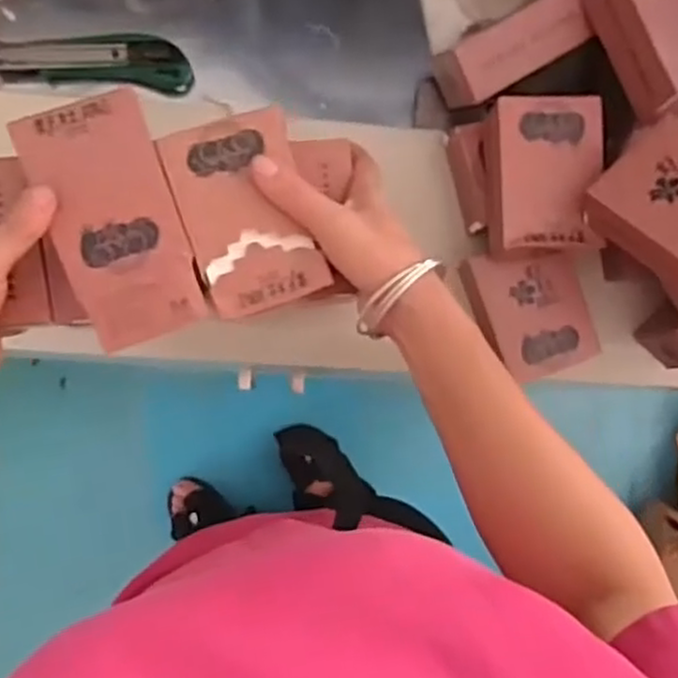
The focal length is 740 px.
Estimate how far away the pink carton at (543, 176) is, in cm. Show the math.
Opposite edges: (543, 96), (543, 251)
Real span: about 11.1 cm
Span in the image = 251 - 96 = 155 px
Distance from the camera = focal length * real span / span in the image = 740 * 11.1 / 155 = 53.0 cm
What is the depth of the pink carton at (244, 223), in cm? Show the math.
Opposite edges: (217, 121), (274, 309)
Real span: about 11.8 cm
Span in the image = sqrt((274 - 217)^2 + (309 - 121)^2) = 196 px
Distance from the camera = focal length * real span / span in the image = 740 * 11.8 / 196 = 44.6 cm
